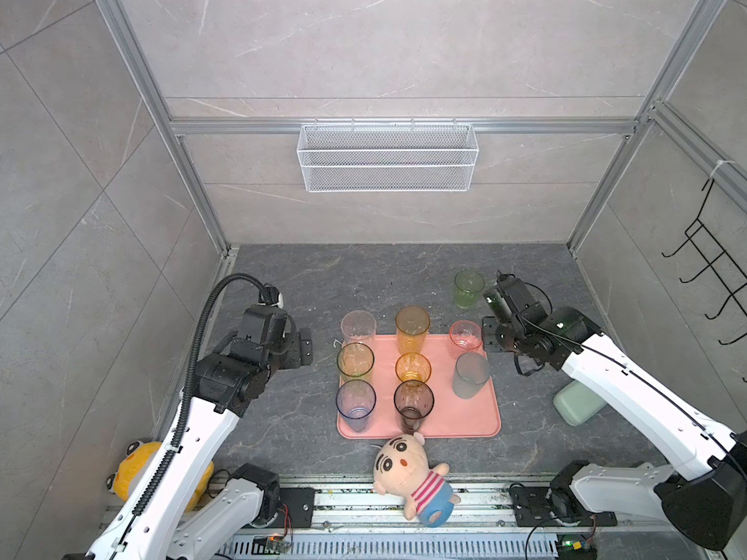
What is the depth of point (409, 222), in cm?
120.2
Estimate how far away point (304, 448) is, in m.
0.827
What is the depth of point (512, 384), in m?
0.928
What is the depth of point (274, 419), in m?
0.869
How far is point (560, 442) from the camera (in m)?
0.840
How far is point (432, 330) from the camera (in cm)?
102.9
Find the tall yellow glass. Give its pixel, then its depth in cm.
(411, 332), 85.4 cm
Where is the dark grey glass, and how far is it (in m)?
(412, 407), 0.866 m
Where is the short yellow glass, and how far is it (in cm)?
(410, 365), 91.0 cm
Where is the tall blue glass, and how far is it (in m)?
(357, 406), 0.857 m
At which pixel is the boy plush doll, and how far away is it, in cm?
(402, 459), 72.8 cm
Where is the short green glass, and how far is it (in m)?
(466, 294), 1.015 m
